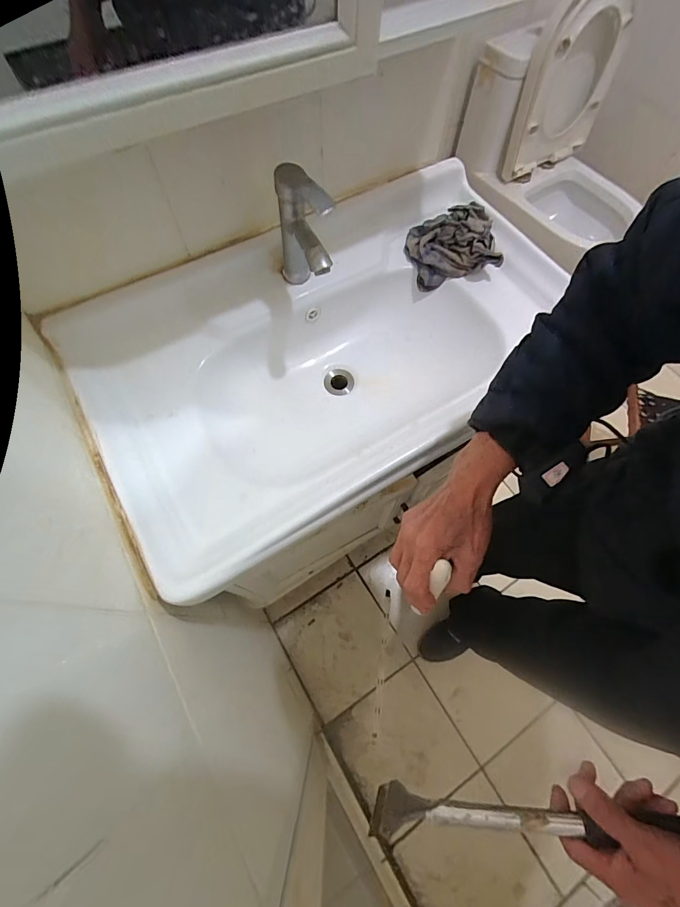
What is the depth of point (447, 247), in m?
0.67
